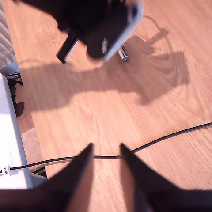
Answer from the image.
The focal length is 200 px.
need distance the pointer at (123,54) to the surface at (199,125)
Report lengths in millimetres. about 192 mm
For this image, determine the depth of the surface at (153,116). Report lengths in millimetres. about 352 mm
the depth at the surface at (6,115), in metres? about 0.423 m
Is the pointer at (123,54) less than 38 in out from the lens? yep
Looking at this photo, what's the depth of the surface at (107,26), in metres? about 0.231 m
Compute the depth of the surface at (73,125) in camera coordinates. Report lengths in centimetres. about 38.1 cm
